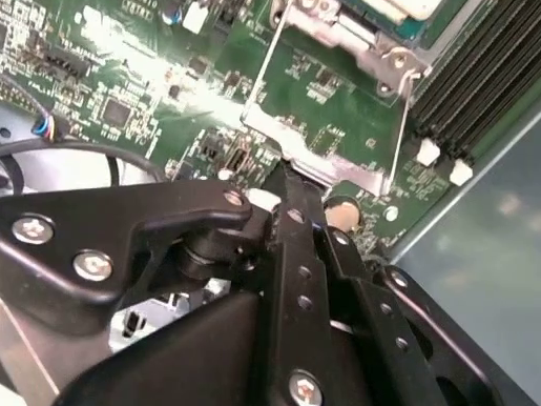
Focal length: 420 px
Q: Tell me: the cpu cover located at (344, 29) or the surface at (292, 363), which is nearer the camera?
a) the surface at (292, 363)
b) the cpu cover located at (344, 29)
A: a
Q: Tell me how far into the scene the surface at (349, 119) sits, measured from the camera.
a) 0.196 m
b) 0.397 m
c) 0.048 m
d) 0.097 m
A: a
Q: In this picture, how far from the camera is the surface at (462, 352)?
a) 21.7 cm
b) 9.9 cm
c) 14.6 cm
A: b
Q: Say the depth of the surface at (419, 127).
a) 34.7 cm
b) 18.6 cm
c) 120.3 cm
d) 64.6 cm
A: b
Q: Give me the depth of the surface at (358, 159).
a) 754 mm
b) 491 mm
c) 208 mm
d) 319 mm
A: c
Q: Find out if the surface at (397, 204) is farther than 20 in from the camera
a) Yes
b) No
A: b
